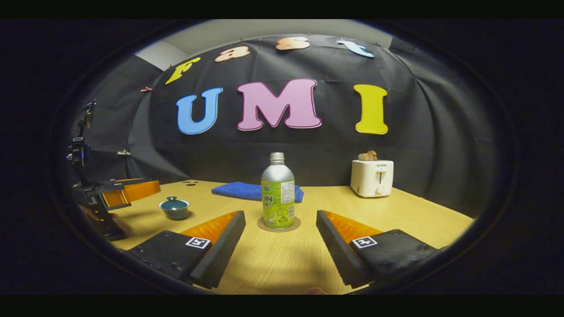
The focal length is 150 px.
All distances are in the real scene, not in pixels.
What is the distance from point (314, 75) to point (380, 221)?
2.218 feet

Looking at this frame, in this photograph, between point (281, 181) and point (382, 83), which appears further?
point (382, 83)

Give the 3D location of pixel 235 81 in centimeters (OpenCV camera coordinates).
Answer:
(-23.3, -44.1, 60.2)

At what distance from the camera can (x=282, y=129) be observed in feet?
2.004

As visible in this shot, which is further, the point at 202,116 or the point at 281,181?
the point at 202,116

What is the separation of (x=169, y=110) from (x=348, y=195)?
1126 mm

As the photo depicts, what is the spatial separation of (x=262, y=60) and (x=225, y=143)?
1.757 ft

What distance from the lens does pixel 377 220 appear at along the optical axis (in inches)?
10.17

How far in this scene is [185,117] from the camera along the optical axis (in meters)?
0.653

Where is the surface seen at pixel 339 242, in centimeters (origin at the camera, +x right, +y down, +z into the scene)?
(4.1, 6.7, 7.9)

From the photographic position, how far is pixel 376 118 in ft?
1.662

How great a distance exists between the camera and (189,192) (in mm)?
501

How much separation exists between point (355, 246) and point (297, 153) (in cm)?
57.0

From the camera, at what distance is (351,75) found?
50.8cm

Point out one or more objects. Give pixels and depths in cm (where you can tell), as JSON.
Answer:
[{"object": "water bottle", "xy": [277, 193]}, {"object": "coaster", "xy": [279, 230], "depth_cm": 26.9}]

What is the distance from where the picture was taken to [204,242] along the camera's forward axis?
68mm

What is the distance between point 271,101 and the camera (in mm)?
590

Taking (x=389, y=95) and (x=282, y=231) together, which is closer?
(x=282, y=231)
